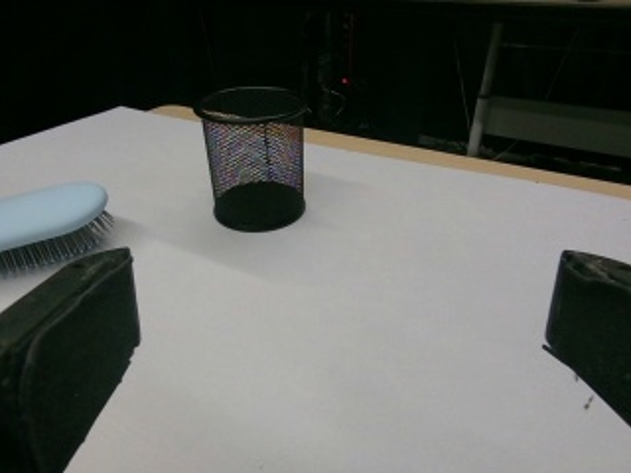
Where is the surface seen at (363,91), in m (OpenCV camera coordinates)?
(0.223, -0.669, 1.982)

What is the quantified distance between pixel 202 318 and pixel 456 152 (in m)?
1.954

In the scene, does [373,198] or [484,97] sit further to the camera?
[484,97]

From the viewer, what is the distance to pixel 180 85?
151.7cm

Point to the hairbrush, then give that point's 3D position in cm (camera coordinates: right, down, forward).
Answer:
(24, 225), at (-20.9, -0.8, 30.1)

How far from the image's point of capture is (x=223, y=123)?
30.5cm

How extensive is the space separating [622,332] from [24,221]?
35.2 centimetres

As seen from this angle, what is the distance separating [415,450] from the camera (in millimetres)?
201

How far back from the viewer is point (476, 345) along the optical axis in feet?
0.834

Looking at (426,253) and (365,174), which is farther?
(365,174)

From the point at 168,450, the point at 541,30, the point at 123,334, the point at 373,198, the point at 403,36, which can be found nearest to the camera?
the point at 123,334

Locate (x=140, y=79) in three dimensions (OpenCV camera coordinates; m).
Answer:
(-0.649, -0.584, 1.569)

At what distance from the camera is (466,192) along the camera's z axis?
1.362 ft

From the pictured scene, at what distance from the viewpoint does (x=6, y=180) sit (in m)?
0.448

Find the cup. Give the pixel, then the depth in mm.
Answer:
[255, 160], 323 mm

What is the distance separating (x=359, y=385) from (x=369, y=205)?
0.197m

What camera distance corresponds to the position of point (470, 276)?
0.308 metres

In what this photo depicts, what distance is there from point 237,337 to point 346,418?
8.3cm

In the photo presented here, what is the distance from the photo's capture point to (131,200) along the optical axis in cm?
40.8
